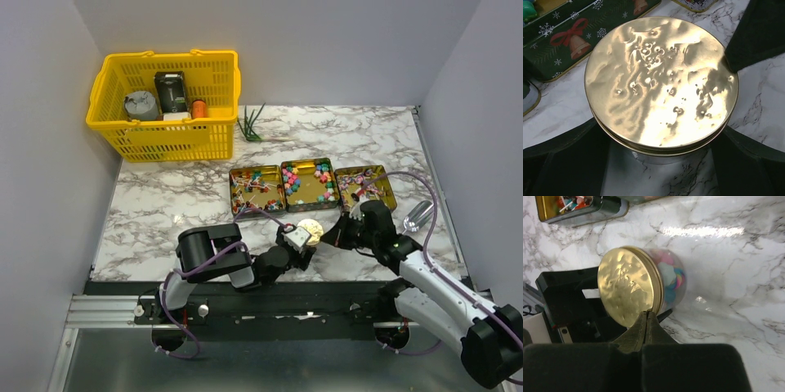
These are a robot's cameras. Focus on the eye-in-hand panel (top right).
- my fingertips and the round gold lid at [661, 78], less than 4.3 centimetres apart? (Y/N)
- N
